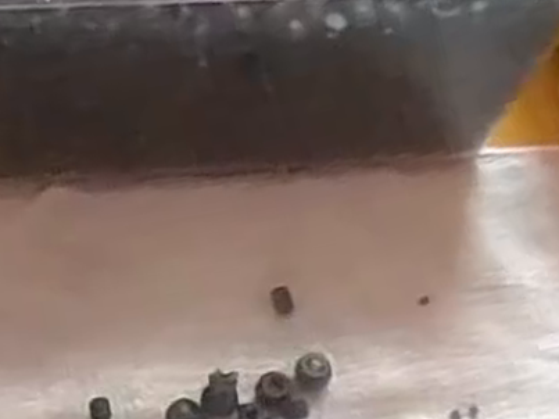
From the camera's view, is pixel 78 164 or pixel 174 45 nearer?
pixel 174 45

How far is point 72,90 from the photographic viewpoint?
42.8cm

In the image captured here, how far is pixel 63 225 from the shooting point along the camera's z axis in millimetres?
473

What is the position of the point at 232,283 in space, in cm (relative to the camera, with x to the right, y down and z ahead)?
(-2.2, 3.4, 45.7)

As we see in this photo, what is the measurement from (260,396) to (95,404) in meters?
0.069

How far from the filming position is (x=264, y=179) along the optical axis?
48.9 cm

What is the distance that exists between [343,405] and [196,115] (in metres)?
0.143

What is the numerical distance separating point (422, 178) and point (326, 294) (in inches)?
3.31

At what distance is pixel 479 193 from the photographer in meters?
0.499

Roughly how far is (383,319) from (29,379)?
0.518 feet

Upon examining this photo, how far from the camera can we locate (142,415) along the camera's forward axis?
41.0cm

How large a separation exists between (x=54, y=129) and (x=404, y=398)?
0.195 m

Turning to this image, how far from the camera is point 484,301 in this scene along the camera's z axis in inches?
18.28

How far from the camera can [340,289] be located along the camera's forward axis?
45.8 centimetres

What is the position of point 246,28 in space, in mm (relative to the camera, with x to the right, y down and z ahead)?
(-14, -73, 405)

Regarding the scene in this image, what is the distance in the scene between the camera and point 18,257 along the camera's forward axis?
18.15 inches

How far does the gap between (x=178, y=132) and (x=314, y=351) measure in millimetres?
117

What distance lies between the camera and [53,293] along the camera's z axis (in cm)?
45.1

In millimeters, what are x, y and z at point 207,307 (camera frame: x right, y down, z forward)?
(-33, 44, 450)
